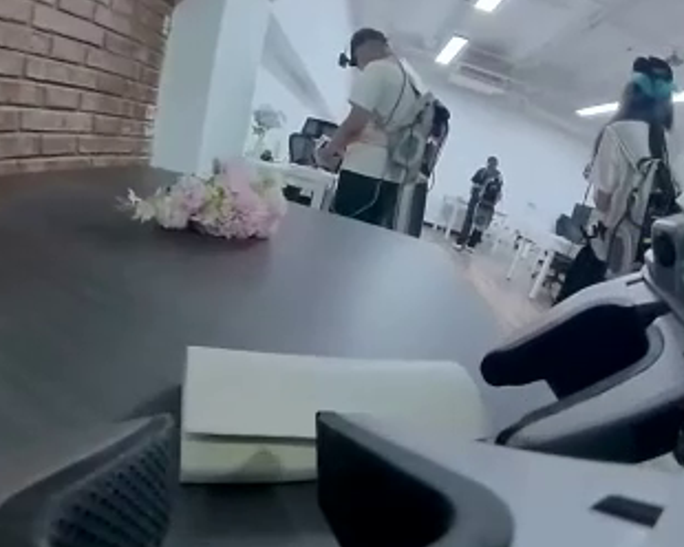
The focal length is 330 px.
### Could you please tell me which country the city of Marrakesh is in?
Morocco

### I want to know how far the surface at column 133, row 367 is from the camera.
0.15 metres.

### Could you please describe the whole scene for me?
A pale, flat object with a flap lies on a dark table in front of gripper jaws, with a bunch of pink and white flowers further back. Behind the table, several people stand in a bright room with white tables, and at least two of them are wearing packs on their backs. Part of a brick wall shows at the upper left.

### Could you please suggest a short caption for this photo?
Gripper near a pale flapped object

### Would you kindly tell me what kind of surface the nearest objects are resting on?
A dark tabletop

